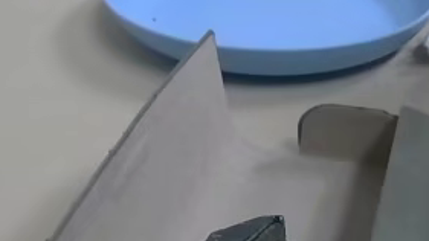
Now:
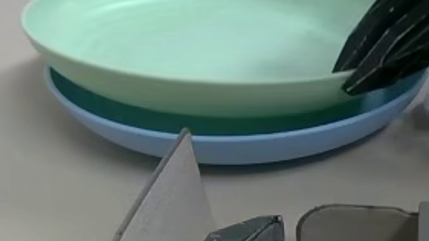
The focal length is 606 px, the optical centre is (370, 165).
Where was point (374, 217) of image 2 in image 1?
[363, 116]
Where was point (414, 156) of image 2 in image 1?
[409, 82]
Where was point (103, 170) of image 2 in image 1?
[138, 75]
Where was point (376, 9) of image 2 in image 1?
moved
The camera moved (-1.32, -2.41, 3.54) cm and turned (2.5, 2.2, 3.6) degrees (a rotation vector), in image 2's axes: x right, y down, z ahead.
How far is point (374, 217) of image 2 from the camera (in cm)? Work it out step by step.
Same point in image 1: (363, 116)
Lens distortion: small
Corrected for the turn = (363, 116) rotated by (-2.5, -2.2, -3.6) degrees = (338, 144)
Shift in y = 144 − 217 = -73 px
Pixels from centre = 144 − 165 = -21 px
Depth = (focal length × move down − pixels from centre × move ahead) ÷ shift = (606 × (-2.41) − (-21) × 3.54) ÷ (-73) = (-1460.46 − (-74.34)) ÷ (-73) = -1386.12 ÷ (-73) = 19.0 cm
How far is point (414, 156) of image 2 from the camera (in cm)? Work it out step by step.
Same point in image 1: (409, 82)
Lens distortion: small
Corrected for the turn = (409, 82) rotated by (-2.5, -2.2, -3.6) degrees = (381, 107)
Shift in y = 107 − 156 = -49 px
Pixels from centre = 107 − 165 = -58 px
Depth = (focal length × move down − pixels from centre × move ahead) ÷ shift = (606 × (-2.41) − (-58) × 3.54) ÷ (-49) = (-1460.46 − (-205.32)) ÷ (-49) = -1255.14 ÷ (-49) = 25.6 cm
